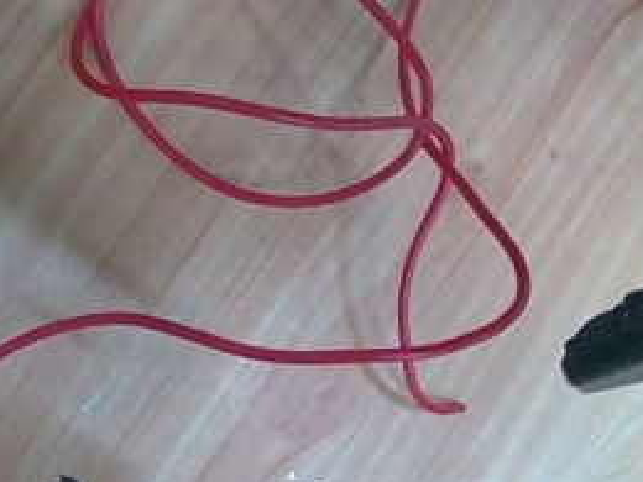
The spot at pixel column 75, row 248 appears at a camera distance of 0.168 m.
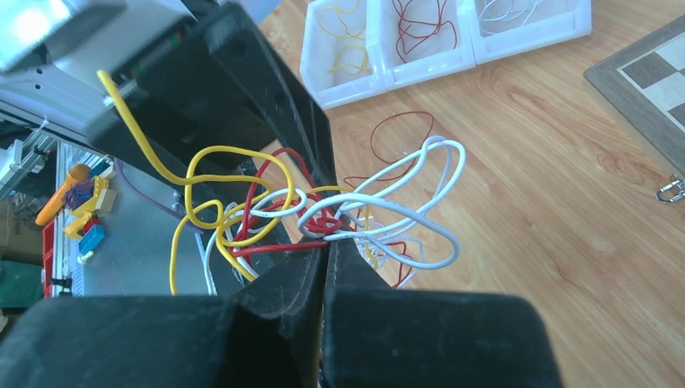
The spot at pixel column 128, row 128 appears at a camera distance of 0.157 m.
